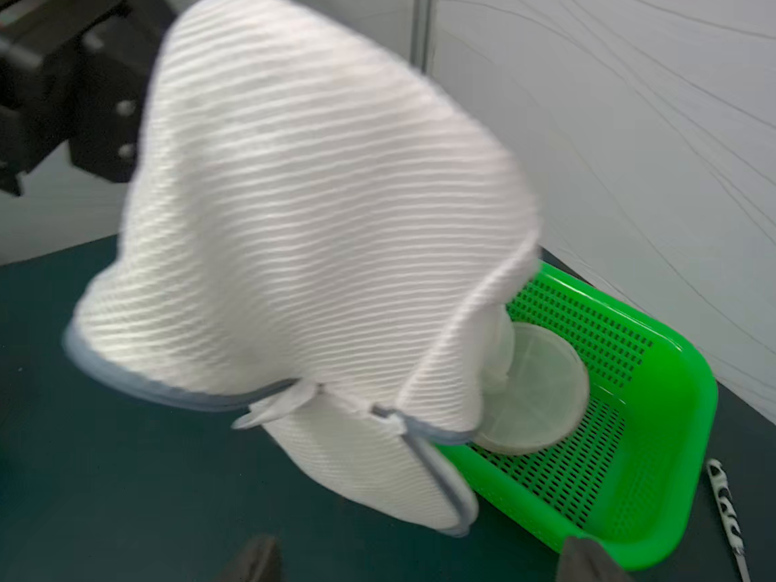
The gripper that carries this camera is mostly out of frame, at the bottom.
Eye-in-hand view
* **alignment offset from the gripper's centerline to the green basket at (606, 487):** right 19 centimeters and down 27 centimeters
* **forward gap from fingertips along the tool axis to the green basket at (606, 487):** 28 centimeters
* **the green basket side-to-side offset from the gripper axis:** right 19 centimeters
